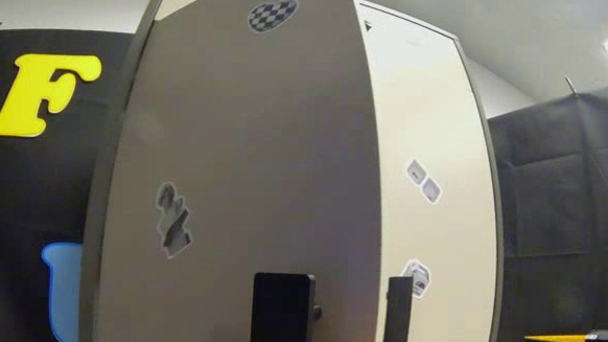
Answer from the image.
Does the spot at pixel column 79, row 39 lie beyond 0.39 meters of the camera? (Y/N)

Y

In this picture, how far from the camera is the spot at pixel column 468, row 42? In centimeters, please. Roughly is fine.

Approximately 186 centimeters

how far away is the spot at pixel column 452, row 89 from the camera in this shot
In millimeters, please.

Approximately 489 millimeters

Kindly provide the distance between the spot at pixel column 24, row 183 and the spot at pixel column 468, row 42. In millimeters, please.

Approximately 2389 millimeters

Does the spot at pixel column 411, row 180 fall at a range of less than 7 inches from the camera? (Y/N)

N

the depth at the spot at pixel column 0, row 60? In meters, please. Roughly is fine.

Approximately 0.64 meters

